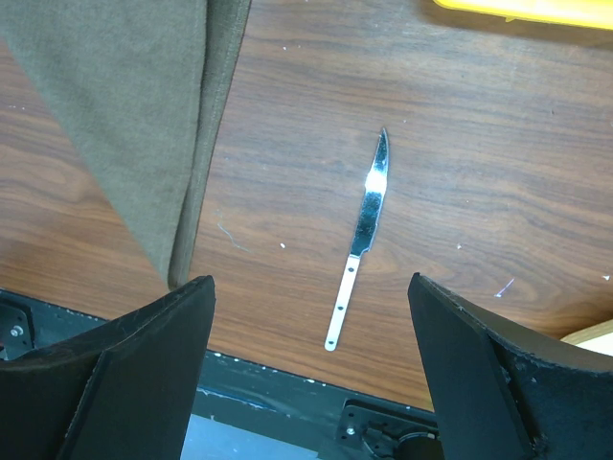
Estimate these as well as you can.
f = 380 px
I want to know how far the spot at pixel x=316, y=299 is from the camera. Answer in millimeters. The depth is 392 mm.
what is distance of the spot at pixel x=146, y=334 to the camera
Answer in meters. That's 0.089 m.
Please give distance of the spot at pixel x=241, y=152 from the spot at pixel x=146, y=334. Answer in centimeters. Best guess: 27.3 cm.
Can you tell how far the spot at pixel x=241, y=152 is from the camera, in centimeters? Approximately 34.2 cm.
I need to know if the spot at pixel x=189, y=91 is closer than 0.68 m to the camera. Yes
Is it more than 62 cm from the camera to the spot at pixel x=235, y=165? No
